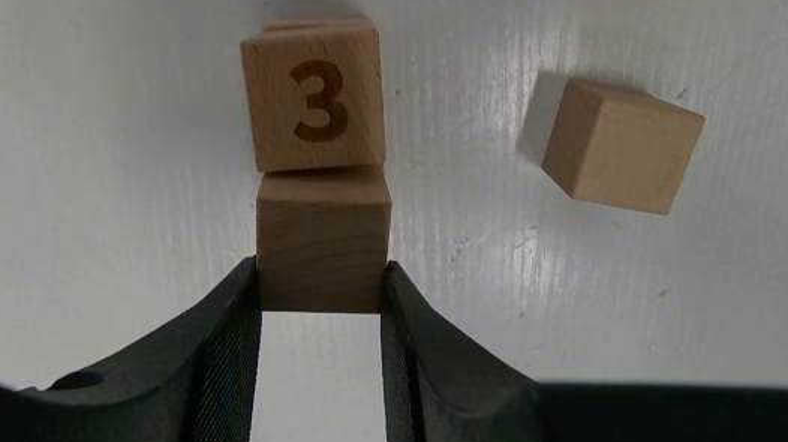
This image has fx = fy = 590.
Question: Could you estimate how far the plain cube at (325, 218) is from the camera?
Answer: Roughly 13.0 cm.

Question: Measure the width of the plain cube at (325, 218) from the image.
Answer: It measures about 3.0 cm.

